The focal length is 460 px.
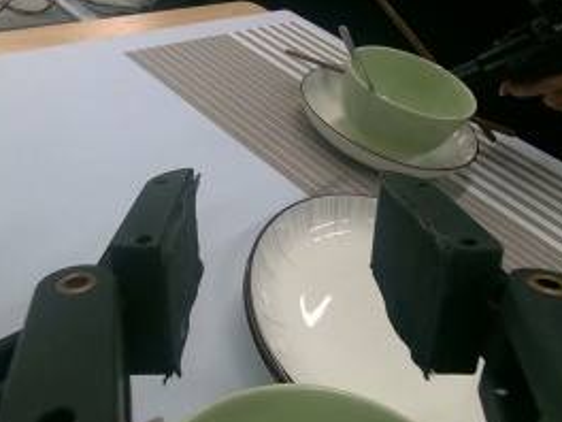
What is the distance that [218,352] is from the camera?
0.25 metres

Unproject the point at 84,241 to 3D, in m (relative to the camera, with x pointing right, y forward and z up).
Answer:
(-0.123, 0.281, -0.019)

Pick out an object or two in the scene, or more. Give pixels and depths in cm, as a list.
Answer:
- white plate [328, 312]: 27.9 cm

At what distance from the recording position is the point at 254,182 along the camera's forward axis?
370 mm

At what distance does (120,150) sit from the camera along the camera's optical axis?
0.35 m

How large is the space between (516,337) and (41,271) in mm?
256

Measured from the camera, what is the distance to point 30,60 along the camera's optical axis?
0.41 metres

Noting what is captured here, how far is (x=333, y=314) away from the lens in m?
0.28

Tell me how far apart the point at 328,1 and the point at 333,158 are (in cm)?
126.7

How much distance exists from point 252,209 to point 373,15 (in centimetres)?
127.7

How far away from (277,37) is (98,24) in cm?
22.0

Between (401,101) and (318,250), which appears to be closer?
(318,250)

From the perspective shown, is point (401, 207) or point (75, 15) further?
point (75, 15)

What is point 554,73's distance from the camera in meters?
0.43

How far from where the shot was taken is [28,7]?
6.092ft

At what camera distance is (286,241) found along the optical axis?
0.958 ft

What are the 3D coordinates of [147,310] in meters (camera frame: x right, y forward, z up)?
(-0.023, 0.079, -0.017)

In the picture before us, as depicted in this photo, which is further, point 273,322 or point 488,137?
point 488,137
